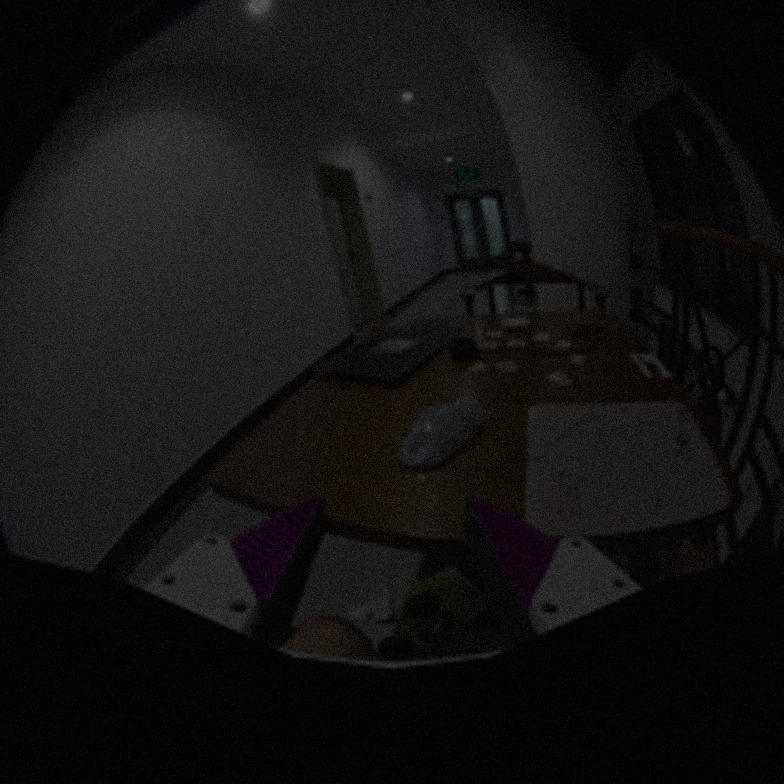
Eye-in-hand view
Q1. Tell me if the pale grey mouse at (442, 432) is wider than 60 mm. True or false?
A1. False.

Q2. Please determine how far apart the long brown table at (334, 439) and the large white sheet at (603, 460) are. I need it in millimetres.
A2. The distance of the long brown table at (334, 439) from the large white sheet at (603, 460) is about 249 mm.

